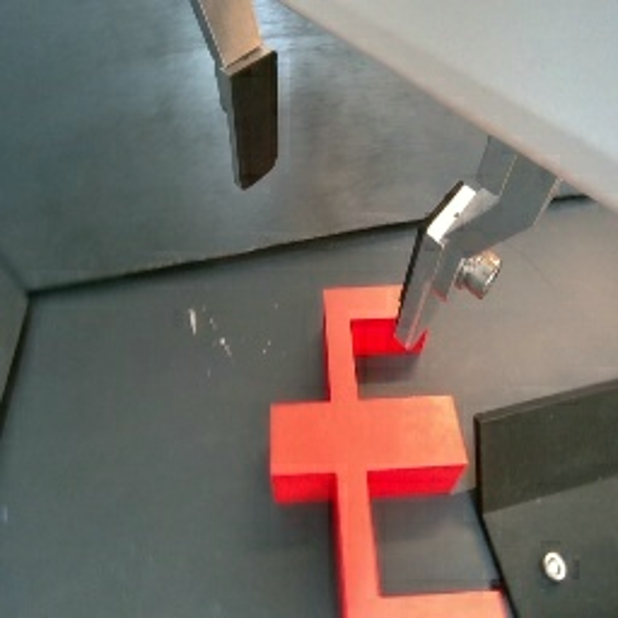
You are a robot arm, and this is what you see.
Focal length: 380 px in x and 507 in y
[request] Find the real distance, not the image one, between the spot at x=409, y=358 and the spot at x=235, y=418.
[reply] I'd say 11.9 centimeters.
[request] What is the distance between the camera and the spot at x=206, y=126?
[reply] It's about 28.8 centimeters away.
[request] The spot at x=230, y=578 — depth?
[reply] 19.3 centimeters or so.
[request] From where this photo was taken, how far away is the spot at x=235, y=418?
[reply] Maybe 23.8 centimeters.
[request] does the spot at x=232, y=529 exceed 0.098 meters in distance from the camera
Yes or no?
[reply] Yes.
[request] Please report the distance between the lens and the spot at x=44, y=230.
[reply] 28.0 centimeters.
